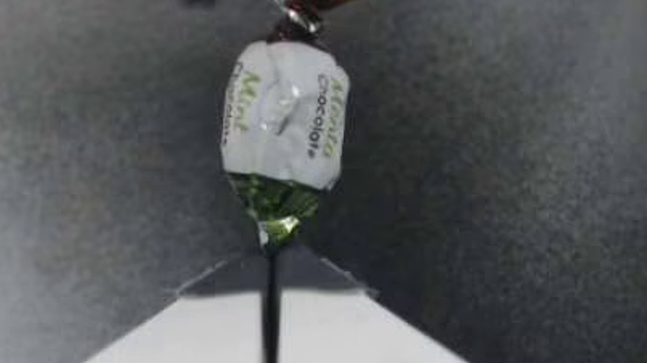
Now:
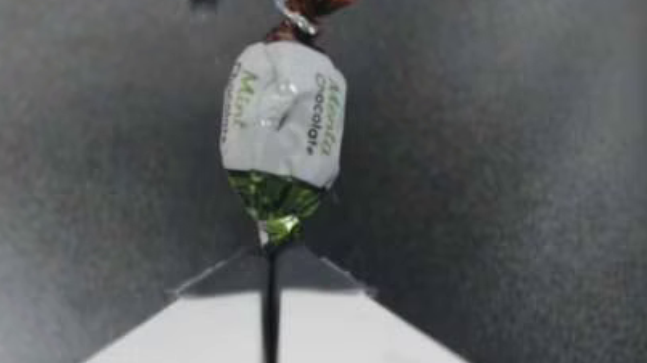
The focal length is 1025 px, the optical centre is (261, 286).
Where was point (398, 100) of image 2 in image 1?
[389, 49]
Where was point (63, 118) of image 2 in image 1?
[27, 65]
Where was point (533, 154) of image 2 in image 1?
[532, 112]
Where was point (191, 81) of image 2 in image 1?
[166, 25]
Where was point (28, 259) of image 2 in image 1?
out of view
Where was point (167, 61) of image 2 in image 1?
[140, 3]
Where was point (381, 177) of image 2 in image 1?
[369, 134]
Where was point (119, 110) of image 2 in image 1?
[88, 56]
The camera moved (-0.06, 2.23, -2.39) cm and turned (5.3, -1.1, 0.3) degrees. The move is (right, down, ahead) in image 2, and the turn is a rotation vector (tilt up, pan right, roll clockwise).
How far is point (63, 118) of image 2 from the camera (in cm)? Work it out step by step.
In image 1: (27, 65)
Lens distortion: small
Corrected for the turn = (27, 65) rotated by (-5.3, 1.1, -0.3) degrees = (50, 164)
Disparity in y = 164 - 118 = 46 px
Pixels from centre = 164 - 286 = -122 px
Depth = (focal length * move down - pixels from centre * move ahead) / disparity = (1025 * 2.23 - (-122) * (-2.39)) / 46 = (2285.75 - 291.58) / 46 = 1994.17 / 46 = 43.4 cm
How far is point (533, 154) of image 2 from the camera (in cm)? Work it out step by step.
In image 1: (532, 112)
Lens distortion: small
Corrected for the turn = (532, 112) rotated by (-5.3, 1.1, -0.3) degrees = (549, 206)
Disparity in y = 206 - 154 = 52 px
Pixels from centre = 206 - 286 = -80 px
Depth = (focal length * move down - pixels from centre * move ahead) / disparity = (1025 * 2.23 - (-80) * (-2.39)) / 52 = (2285.75 - 191.2) / 52 = 2094.55 / 52 = 40.3 cm
